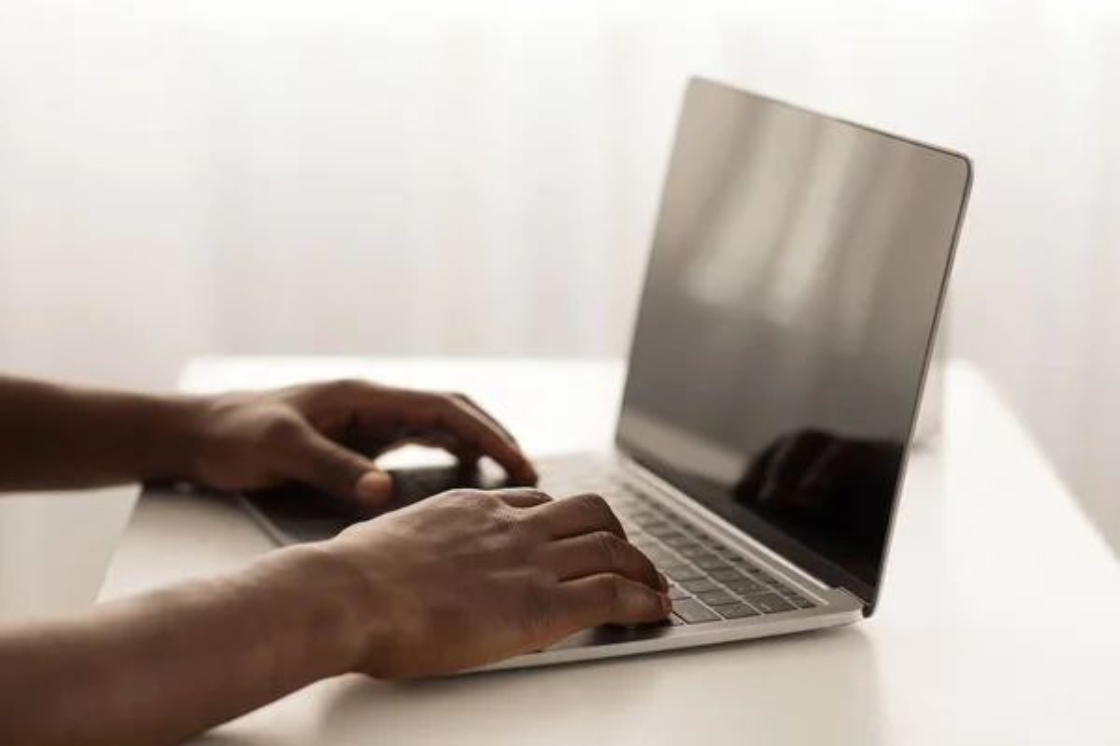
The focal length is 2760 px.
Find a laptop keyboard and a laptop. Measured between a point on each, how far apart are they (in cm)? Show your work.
Laptop keyboard: pixel (682, 552), depth: about 129.3 cm
Laptop: pixel (758, 375), depth: about 134.8 cm
Difference across the image: about 9.2 cm
Depth difference = 134.8 - 129.3 = 5.5 cm
Distance = sqrt(difference across the image^2 + depth difference^2) = sqrt(9.2^2 + 5.5^2) = 10.7 cm
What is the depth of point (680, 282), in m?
1.439
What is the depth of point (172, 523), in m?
1.349
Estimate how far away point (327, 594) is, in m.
1.130
